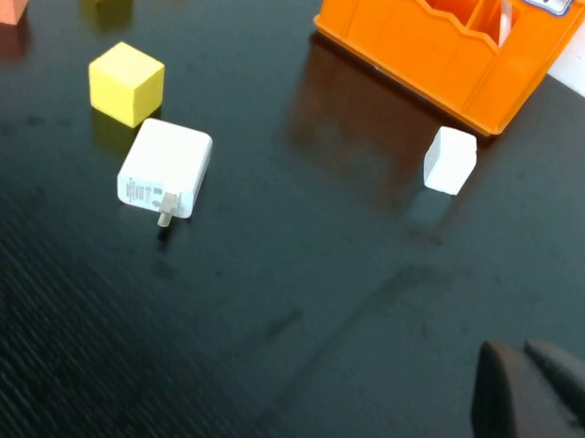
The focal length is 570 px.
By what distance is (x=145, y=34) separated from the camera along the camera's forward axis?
0.455m

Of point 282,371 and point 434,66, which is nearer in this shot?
point 282,371

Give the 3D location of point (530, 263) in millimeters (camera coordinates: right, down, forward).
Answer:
(164, 31, 395)

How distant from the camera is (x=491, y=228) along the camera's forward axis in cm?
40.8

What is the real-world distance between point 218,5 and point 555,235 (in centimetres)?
33.7

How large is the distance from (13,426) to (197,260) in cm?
12.3

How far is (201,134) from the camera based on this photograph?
0.367 m

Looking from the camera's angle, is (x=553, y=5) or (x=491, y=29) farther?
(x=491, y=29)

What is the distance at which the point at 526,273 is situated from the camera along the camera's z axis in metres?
0.388

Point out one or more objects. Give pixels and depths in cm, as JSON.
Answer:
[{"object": "holder", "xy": [445, 47], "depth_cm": 45.9}]

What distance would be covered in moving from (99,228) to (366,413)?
17.9 centimetres

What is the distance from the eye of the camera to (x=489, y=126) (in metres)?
0.475

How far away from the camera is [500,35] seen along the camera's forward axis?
0.441m

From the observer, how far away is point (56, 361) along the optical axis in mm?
273

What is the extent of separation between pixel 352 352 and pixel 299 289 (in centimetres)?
4.7

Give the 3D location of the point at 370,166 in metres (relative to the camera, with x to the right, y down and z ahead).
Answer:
(0.057, -0.039, 0.420)

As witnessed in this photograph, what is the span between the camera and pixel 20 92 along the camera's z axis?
38.2 centimetres

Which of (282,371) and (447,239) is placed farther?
(447,239)
